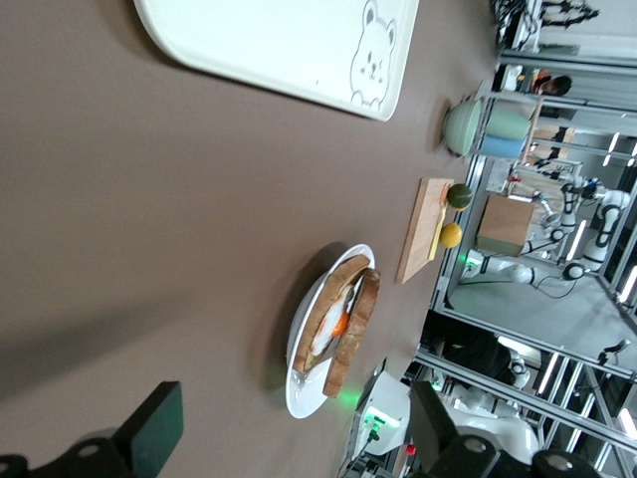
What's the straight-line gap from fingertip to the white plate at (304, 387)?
32.5cm.
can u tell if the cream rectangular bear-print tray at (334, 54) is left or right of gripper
Right.
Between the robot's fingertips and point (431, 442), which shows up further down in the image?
Point (431, 442).
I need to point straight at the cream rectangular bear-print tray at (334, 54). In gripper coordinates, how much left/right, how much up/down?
Right: 2.2cm, then up: 21.4cm.
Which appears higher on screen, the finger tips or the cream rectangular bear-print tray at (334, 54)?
The cream rectangular bear-print tray at (334, 54).
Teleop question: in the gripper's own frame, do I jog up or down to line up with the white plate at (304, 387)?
Down.
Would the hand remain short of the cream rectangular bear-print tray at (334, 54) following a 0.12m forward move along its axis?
Yes.
